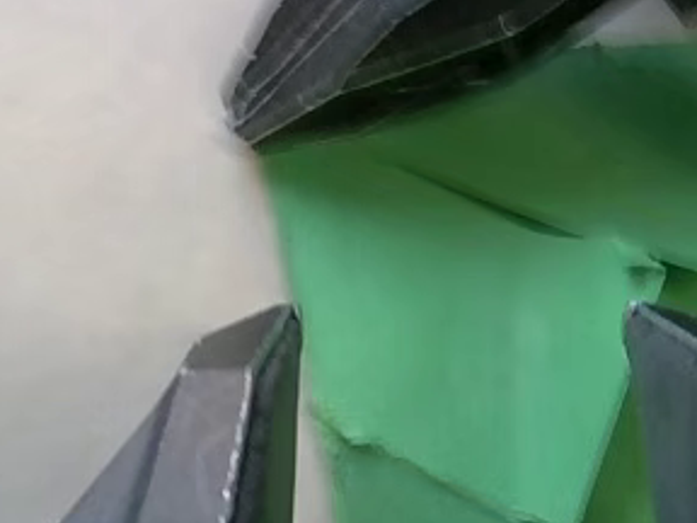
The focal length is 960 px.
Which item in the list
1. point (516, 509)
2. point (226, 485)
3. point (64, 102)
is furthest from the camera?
point (64, 102)

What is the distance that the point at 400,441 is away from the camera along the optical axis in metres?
0.116

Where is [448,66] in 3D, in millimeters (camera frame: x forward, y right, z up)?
(125, 13, 25)

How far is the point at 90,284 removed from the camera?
12.3 cm

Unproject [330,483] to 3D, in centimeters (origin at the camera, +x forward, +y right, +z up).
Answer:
(11.4, -0.2, -2.7)

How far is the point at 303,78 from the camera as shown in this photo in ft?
0.406

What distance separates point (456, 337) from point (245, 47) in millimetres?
57

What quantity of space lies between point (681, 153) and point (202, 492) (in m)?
0.105

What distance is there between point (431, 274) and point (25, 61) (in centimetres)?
6.7

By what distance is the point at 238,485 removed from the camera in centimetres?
6.7

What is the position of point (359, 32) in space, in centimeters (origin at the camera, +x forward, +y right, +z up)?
(11.7, 0.1, 2.8)

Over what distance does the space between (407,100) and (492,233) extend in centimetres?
2.1

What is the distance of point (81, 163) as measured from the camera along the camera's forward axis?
5.22 inches

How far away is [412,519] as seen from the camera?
111 millimetres

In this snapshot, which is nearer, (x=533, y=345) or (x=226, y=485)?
(x=226, y=485)

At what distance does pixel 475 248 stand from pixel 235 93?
40mm

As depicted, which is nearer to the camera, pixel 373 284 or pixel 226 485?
pixel 226 485

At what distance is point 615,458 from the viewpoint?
106 millimetres

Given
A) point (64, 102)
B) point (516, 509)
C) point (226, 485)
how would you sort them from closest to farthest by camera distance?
point (226, 485) < point (516, 509) < point (64, 102)

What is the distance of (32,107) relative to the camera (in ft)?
0.448

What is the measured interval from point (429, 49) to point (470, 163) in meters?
0.024

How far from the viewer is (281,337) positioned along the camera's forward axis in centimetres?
8.5

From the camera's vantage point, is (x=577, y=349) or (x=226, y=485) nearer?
(x=226, y=485)
